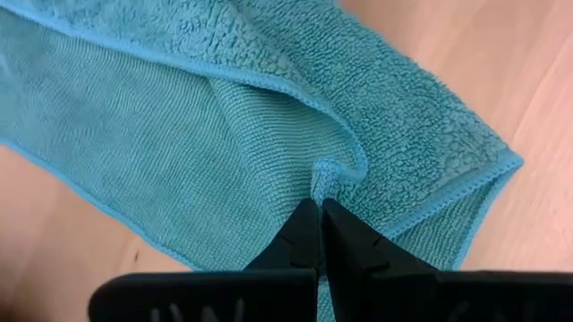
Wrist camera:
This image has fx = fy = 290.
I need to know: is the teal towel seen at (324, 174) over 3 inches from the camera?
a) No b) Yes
b
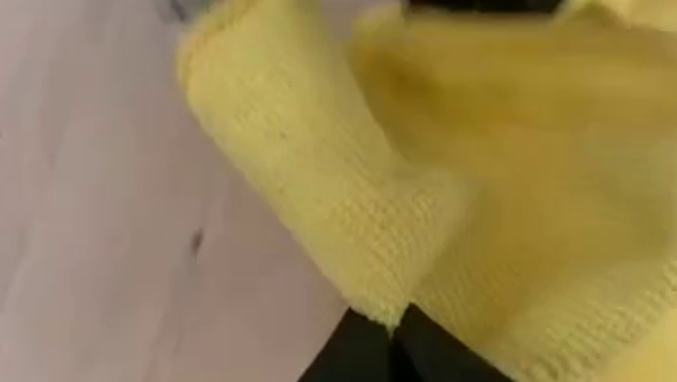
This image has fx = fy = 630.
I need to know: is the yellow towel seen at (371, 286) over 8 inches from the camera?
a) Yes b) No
b
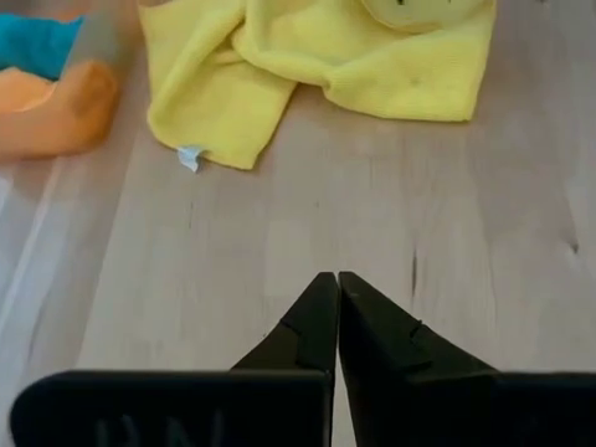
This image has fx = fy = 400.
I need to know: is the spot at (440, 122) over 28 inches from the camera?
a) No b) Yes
a
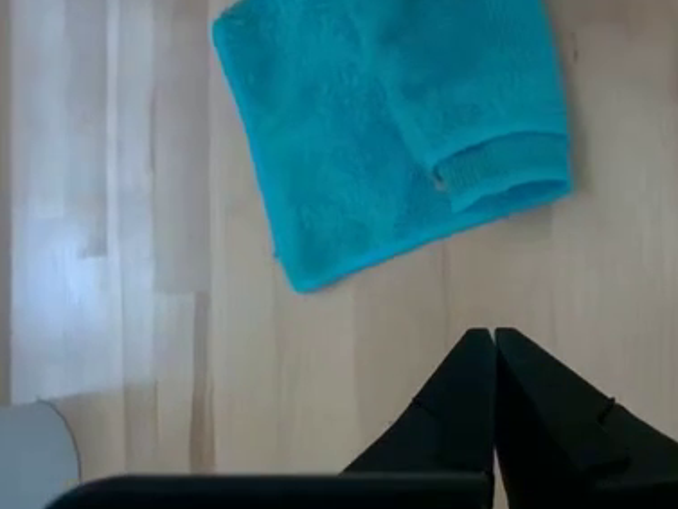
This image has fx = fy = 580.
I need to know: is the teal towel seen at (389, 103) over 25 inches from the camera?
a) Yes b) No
b
